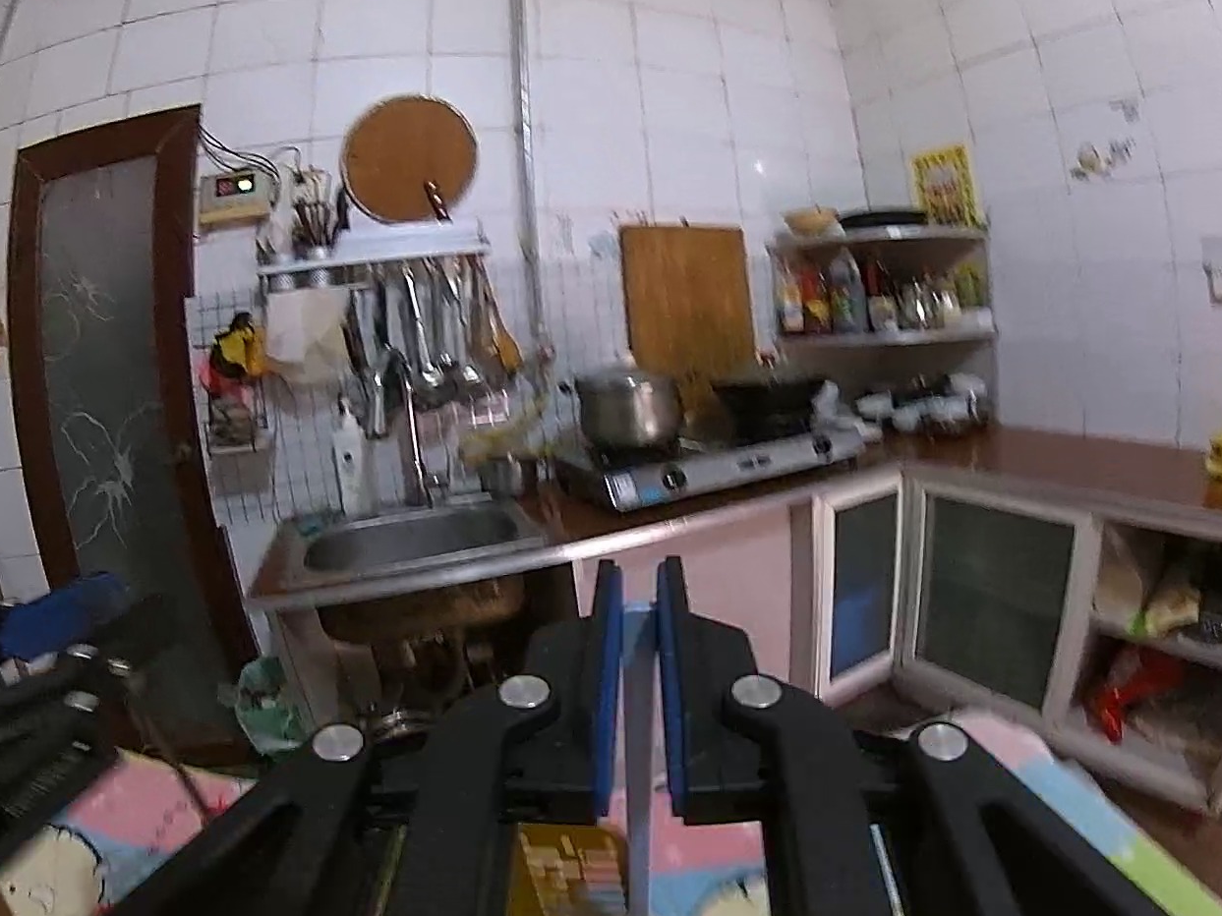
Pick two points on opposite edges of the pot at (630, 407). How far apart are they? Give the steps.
True span ~ 23.0 cm
Edges: (579, 407), (679, 401)
Span in the image = sqrt((679 - 579)**2 + (407 - 401)**2) = 100 px
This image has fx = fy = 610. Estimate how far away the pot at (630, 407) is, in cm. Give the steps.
Depth = focal length * true span / span in the image = 610 * 23.0 / 100 = 140.3 cm
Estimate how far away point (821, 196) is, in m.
2.08
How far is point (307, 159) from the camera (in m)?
1.33
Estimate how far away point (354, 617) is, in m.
1.03
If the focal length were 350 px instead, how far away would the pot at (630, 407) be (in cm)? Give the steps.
Depth = focal length * true span / span in the image = 350 * 23.0 / 100 = 80.5 cm
